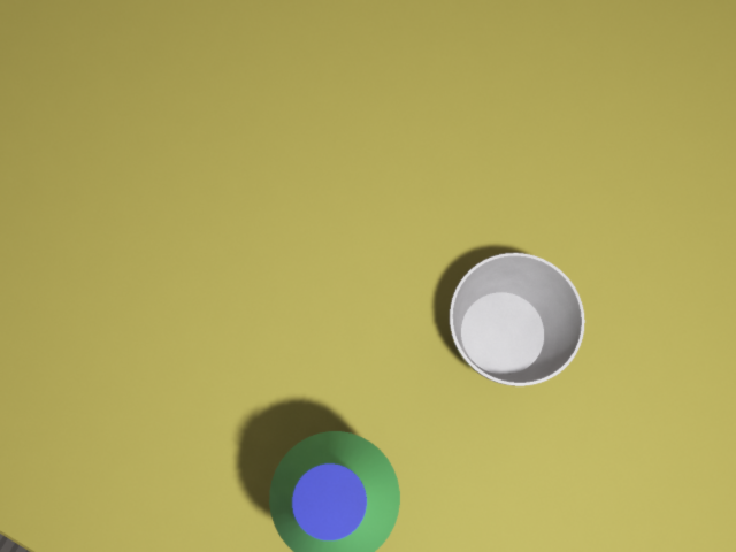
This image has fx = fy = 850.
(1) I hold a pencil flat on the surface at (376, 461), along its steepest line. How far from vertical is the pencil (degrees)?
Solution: 26 deg
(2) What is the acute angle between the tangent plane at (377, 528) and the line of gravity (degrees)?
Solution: 26 deg
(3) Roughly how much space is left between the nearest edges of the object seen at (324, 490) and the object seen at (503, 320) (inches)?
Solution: 2.8 inches
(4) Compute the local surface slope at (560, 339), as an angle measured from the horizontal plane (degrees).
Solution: 78 deg
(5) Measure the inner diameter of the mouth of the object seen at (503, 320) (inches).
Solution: 2.9 inches
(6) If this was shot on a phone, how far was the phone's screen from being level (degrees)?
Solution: 13 deg
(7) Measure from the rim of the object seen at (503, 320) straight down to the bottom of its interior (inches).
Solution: 2.1 inches
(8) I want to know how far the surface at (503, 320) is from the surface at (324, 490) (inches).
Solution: 9.0 inches
